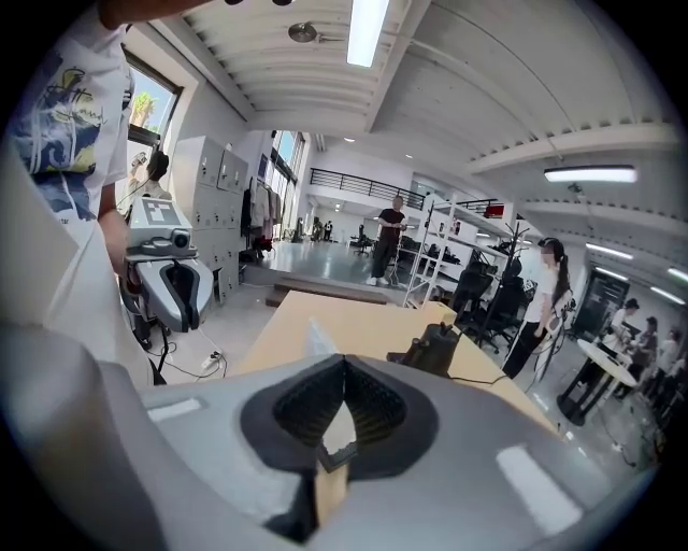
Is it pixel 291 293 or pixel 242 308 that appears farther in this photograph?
pixel 242 308

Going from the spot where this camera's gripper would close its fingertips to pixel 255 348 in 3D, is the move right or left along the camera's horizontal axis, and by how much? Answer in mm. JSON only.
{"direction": "left", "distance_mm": 282}

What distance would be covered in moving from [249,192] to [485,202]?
24.798 feet

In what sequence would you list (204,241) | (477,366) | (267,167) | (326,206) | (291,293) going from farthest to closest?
1. (326,206)
2. (267,167)
3. (204,241)
4. (291,293)
5. (477,366)

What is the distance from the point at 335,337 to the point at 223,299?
74.27 inches

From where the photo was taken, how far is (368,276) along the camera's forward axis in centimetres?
326.9

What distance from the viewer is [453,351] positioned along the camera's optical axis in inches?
15.08

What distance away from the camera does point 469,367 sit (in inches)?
19.82

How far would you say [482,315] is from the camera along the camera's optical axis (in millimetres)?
1963

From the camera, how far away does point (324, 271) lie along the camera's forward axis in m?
3.016

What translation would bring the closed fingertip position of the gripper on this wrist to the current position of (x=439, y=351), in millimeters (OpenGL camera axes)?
(265, -162, -280)

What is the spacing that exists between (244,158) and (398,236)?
2928mm

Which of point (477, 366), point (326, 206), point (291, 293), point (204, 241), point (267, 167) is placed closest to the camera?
point (477, 366)

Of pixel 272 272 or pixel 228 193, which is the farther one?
pixel 272 272

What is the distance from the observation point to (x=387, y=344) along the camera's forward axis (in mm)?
601

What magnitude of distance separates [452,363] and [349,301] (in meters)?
0.596

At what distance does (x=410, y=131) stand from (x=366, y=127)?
71.0 centimetres

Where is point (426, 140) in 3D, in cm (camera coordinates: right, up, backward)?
(129.0, 214.9, -200.3)

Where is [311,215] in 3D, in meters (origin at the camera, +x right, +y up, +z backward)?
(-1.170, 1.949, -5.179)

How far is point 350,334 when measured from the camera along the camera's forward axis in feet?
2.066

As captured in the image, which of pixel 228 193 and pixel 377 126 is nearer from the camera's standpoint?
pixel 228 193

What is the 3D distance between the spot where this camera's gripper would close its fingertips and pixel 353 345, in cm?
50.4

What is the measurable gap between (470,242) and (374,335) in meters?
2.371

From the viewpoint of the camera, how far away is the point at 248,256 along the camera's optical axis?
2.727 metres

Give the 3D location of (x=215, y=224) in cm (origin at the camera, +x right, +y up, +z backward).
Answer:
(-138.8, 52.6, -140.5)

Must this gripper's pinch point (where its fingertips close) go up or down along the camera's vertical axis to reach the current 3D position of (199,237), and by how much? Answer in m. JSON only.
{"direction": "up", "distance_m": 0.403}

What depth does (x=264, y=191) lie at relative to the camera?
2477mm
